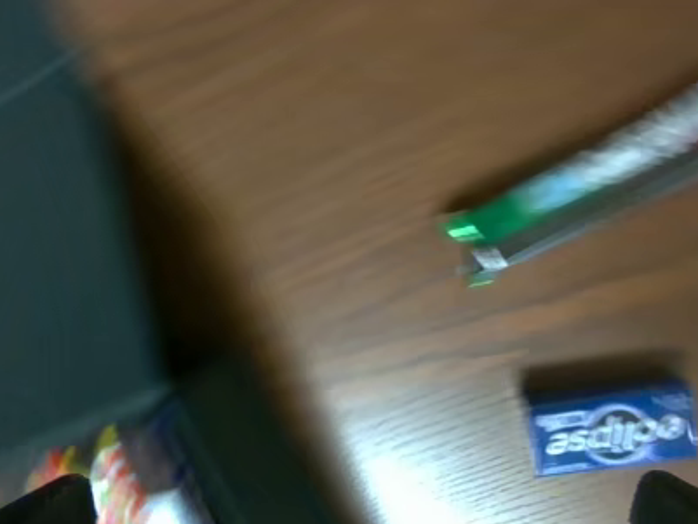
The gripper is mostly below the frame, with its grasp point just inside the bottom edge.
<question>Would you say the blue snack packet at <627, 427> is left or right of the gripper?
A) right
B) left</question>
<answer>A</answer>
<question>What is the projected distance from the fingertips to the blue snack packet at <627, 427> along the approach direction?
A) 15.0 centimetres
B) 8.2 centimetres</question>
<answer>A</answer>
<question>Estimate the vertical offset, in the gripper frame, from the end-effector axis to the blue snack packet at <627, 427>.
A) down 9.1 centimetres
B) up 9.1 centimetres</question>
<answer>A</answer>
